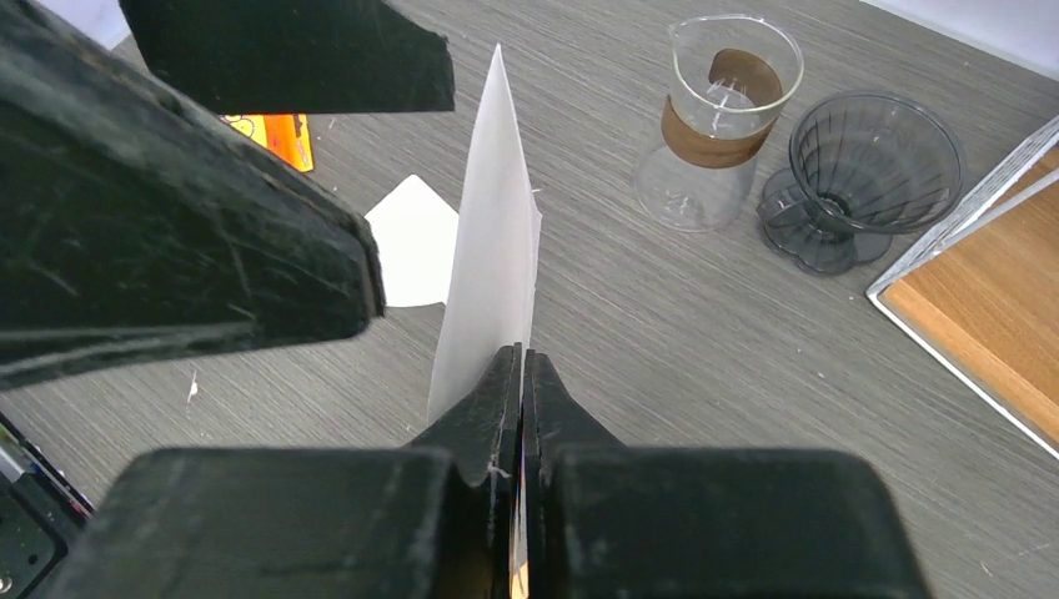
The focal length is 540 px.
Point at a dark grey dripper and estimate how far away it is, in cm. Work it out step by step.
Position in the image: (862, 175)
Opposite edges: (810, 108), (891, 238)
Span in pixels = sqrt((891 - 810)**2 + (238 - 108)**2) = 153 px
Real span ~ 10.0 cm
Distance = focal length * real span / span in pixels = 540 * 10.0 / 153 = 35.3 cm
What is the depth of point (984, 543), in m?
0.333
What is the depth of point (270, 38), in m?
0.129
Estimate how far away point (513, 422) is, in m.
0.093
